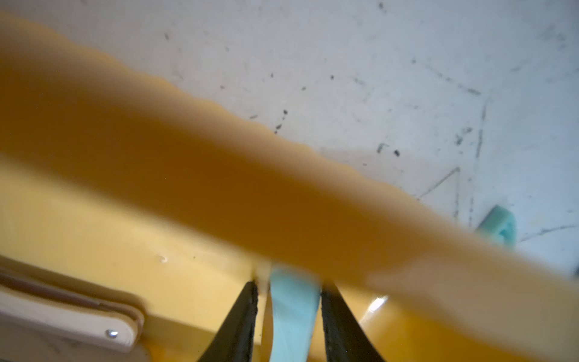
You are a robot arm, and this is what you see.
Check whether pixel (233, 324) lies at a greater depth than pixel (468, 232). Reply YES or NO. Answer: NO
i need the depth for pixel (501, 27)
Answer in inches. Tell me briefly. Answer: Pixel (501, 27) sits about 2.5 in away.
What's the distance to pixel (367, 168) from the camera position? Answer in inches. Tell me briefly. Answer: I'd estimate 3.2 in.
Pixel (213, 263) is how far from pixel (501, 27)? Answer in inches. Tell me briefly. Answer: It comes to 5.2 in.
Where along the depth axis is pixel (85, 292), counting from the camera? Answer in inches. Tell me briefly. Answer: Close to 3.9 in.
